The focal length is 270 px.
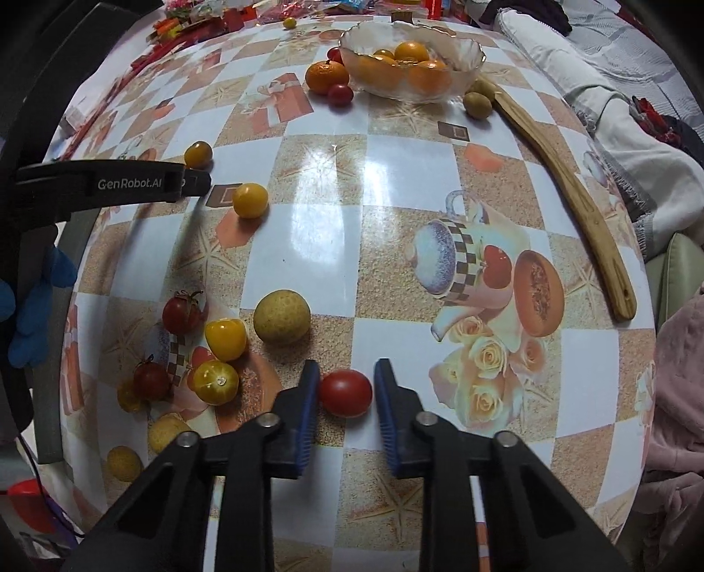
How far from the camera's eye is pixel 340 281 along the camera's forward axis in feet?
0.460

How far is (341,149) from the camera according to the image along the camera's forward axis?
165mm

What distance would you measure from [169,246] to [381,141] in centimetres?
16.5

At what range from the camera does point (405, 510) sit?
0.107 metres

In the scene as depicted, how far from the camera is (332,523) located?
107mm

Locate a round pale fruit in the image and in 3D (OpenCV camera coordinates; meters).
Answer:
(282, 318), at (-0.027, 0.008, 0.115)

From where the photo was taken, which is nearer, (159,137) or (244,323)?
(244,323)

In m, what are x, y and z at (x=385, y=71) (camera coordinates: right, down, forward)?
(0.028, -0.160, 0.137)

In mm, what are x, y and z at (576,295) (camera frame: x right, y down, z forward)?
(149, -3, 128)

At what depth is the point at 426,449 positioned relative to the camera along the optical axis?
0.224 ft

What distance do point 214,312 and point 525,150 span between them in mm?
257

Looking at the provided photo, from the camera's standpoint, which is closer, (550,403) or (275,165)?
(550,403)

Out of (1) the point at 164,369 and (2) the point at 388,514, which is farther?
(1) the point at 164,369

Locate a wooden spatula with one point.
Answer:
[572, 194]

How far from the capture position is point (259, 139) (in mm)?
174

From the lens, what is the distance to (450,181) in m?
0.153

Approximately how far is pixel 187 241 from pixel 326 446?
5.91 inches

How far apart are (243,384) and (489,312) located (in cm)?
13.5

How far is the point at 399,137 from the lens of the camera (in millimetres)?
165
